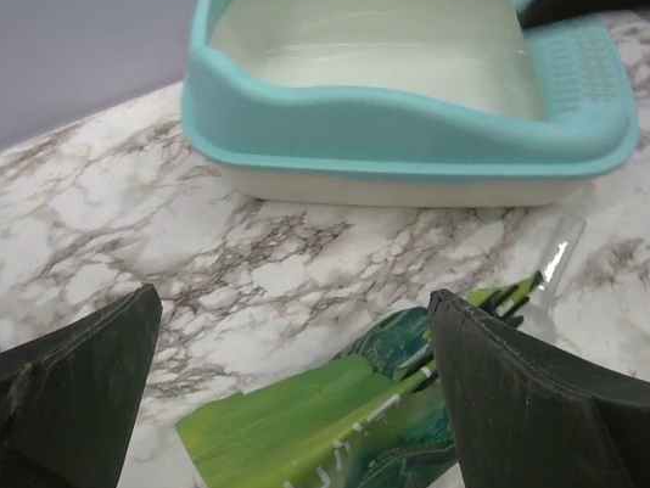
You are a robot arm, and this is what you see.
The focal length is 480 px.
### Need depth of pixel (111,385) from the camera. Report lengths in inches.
4.5 inches

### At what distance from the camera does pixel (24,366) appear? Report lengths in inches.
3.3 inches

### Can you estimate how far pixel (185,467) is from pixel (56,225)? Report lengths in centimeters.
31.9 centimeters

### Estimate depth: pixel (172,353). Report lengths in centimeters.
46.3 centimeters

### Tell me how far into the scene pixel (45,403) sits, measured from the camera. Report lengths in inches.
3.4 inches

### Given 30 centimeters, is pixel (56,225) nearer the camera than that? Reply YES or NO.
NO

